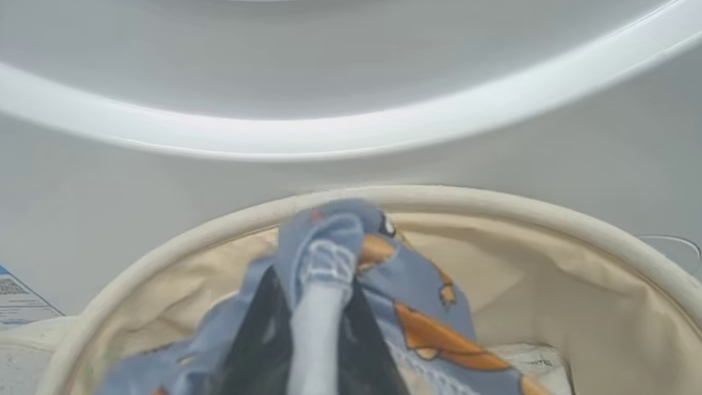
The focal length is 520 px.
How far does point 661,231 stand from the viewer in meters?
0.321

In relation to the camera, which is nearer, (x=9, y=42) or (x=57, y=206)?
(x=9, y=42)

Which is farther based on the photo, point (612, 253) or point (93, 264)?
point (93, 264)

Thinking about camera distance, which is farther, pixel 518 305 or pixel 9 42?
pixel 518 305

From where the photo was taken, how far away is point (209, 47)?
230mm

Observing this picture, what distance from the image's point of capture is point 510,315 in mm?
329

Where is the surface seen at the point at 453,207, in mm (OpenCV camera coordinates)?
(52, 6, 269)

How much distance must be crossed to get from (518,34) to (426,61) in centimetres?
4.0

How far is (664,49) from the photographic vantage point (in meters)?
0.211

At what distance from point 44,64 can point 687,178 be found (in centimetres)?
32.5

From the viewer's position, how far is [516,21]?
22.1 centimetres

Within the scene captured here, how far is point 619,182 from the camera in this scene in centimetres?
28.0

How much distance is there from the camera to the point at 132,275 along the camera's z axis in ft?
0.844

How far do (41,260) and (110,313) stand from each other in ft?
0.447

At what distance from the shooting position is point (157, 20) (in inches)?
8.58

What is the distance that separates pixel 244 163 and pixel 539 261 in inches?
6.39

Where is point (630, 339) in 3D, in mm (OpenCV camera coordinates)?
(139, 72, 259)

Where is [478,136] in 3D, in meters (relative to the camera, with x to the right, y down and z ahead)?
(0.060, -0.028, 0.248)

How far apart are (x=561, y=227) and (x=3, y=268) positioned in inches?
14.62

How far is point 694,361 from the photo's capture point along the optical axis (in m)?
0.222

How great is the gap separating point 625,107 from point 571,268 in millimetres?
82
